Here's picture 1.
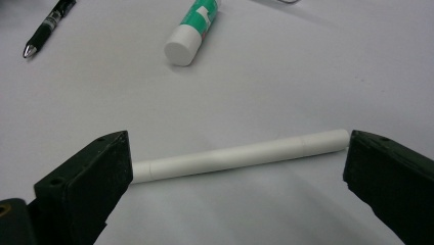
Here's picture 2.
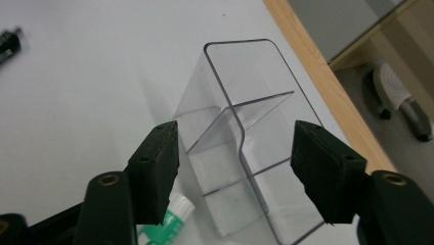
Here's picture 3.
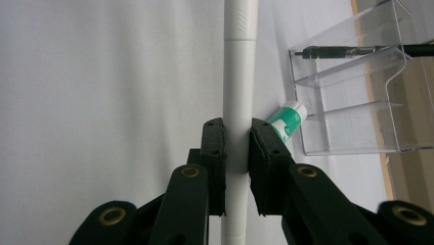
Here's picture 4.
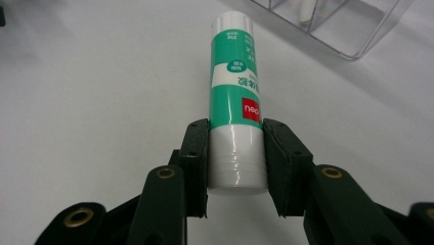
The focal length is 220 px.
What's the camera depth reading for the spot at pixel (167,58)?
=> roughly 19.2 centimeters
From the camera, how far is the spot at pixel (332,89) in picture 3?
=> roughly 21.6 centimeters
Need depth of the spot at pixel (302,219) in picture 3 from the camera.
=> roughly 6.2 centimeters
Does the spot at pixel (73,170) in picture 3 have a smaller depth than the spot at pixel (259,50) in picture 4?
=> yep
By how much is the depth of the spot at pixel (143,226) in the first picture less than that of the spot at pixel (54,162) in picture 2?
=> 4.6 centimeters
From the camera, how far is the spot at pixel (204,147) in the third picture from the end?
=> roughly 17.4 centimeters
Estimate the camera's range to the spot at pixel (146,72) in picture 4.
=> roughly 18.9 centimeters
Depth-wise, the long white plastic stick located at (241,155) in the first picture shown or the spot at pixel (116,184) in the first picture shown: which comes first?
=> the spot at pixel (116,184) in the first picture shown
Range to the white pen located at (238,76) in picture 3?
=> roughly 7.7 centimeters
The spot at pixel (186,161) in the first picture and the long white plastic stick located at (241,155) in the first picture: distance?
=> roughly 3.4 centimeters
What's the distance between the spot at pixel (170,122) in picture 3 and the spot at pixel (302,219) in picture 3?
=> roughly 11.3 centimeters
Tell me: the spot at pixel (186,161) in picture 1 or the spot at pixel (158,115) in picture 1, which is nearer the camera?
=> the spot at pixel (186,161) in picture 1
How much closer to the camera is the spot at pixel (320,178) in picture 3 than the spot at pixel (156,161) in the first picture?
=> 7.6 centimeters
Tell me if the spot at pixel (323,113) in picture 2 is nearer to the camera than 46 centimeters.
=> yep
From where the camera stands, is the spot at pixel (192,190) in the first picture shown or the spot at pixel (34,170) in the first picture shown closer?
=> the spot at pixel (192,190) in the first picture shown
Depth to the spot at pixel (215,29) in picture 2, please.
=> roughly 30.1 centimeters
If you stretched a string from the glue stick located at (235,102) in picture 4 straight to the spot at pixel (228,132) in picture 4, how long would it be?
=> roughly 1.2 centimeters
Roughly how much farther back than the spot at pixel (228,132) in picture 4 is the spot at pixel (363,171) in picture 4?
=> roughly 5.6 centimeters
